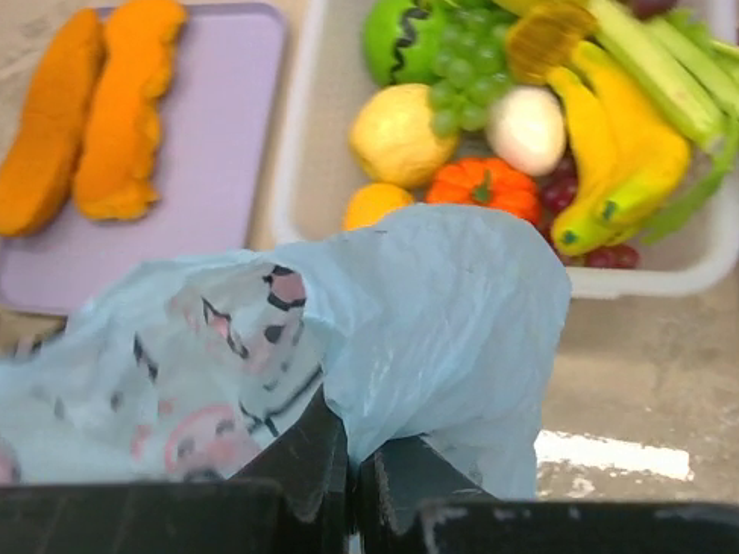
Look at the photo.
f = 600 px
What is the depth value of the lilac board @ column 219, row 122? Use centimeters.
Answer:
52.1
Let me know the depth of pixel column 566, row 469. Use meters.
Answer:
0.386
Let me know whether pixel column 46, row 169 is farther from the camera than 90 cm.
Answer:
No.
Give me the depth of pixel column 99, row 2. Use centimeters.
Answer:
60.0
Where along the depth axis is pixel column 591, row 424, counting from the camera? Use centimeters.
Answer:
39.4
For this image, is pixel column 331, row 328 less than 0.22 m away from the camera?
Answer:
Yes.
